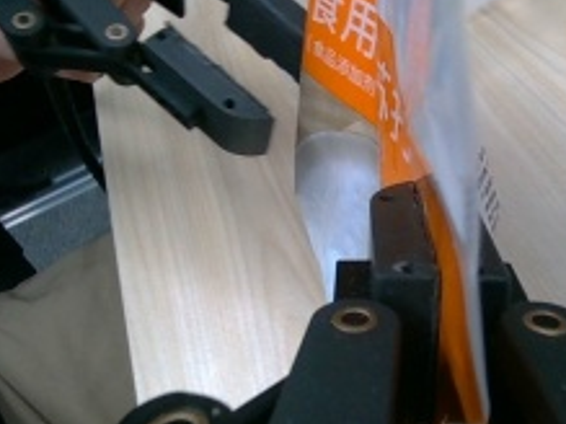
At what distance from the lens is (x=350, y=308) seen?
0.073 meters

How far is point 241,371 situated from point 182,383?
0.083 ft

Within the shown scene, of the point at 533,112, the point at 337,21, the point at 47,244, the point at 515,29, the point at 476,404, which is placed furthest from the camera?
the point at 47,244

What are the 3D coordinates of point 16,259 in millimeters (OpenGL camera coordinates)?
(-235, -42, -542)

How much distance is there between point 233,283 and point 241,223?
0.099ft

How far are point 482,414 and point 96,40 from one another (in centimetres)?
13.5

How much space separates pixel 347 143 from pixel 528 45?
0.526ft

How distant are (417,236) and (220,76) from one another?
0.091m

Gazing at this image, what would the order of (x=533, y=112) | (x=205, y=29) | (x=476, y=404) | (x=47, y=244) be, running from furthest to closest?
(x=47, y=244), (x=205, y=29), (x=533, y=112), (x=476, y=404)

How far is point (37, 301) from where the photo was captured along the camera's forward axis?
0.408 m

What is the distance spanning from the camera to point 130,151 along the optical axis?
321 mm

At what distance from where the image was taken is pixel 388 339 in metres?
0.067

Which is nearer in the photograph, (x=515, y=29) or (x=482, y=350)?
(x=482, y=350)

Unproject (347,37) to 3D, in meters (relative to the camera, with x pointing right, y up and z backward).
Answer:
(0.016, 0.043, -0.137)

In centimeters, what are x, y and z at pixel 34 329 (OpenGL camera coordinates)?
(-15.8, -7.6, -39.3)

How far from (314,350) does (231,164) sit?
22.8 cm

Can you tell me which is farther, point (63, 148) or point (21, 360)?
point (63, 148)

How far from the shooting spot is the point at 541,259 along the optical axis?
7.92 inches

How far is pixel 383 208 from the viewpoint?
9.9cm

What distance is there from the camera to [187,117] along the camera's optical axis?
0.164 meters

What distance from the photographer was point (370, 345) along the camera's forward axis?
66 mm

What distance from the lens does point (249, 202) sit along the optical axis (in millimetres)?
270

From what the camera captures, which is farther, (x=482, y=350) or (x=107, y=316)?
(x=107, y=316)
